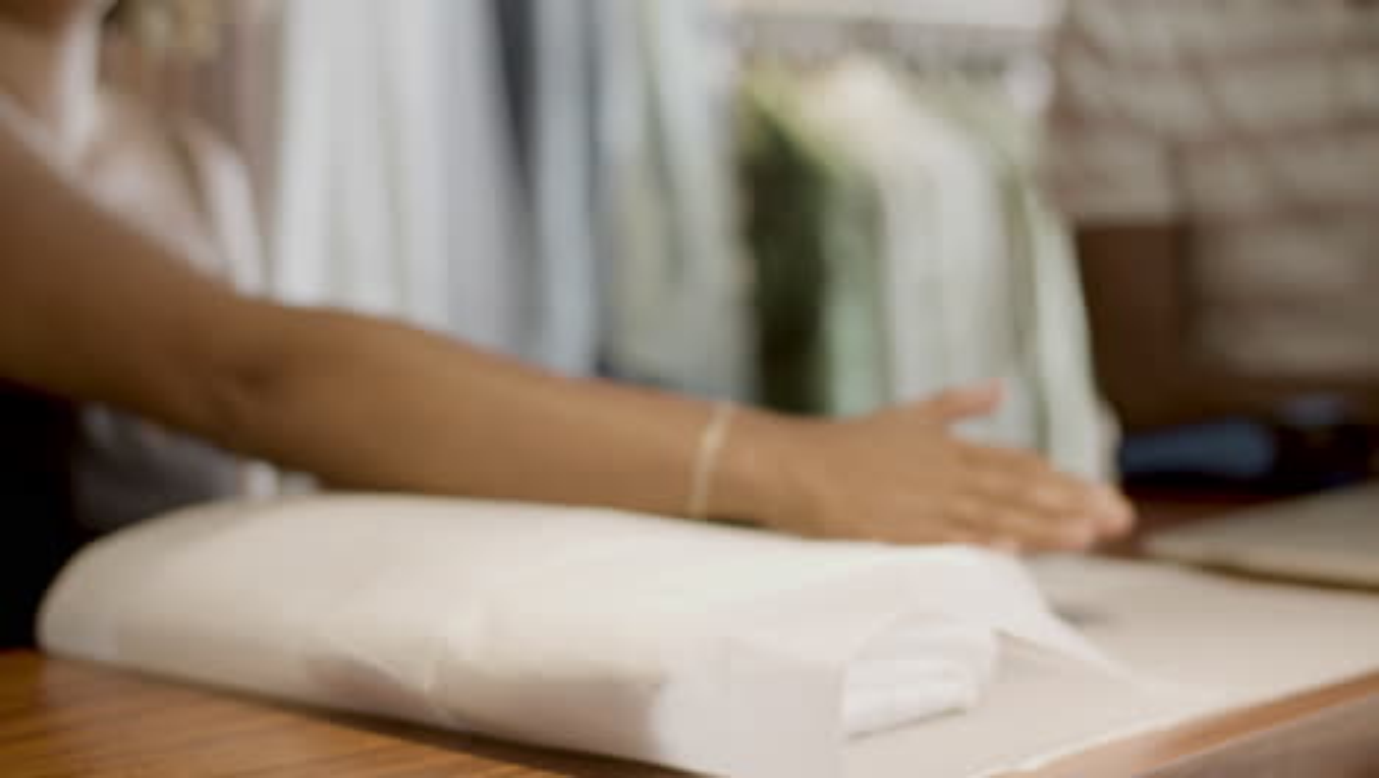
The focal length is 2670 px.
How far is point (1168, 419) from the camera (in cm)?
189.4
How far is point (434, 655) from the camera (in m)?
1.08
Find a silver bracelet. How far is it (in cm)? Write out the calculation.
Location: (708, 461)
Edge pixels: (693, 517), (723, 405)
Apparent size = sqrt((723 - 693)^2 + (517 - 405)^2) = 116 px
Real size: about 5.6 cm
Depth = focal length * real size / apparent size = 2670 * 5.6 / 116 = 128.9 cm
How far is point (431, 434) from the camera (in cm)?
129.3
